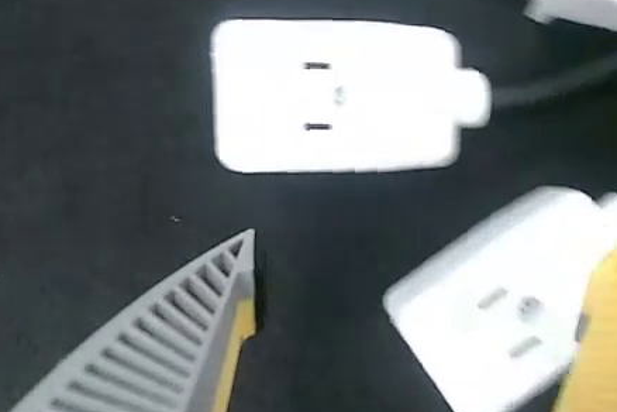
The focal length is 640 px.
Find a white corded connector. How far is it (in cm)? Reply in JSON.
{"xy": [312, 95], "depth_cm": 12.5}
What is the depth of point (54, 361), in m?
0.15
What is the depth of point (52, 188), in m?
0.15
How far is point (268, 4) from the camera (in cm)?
14.4
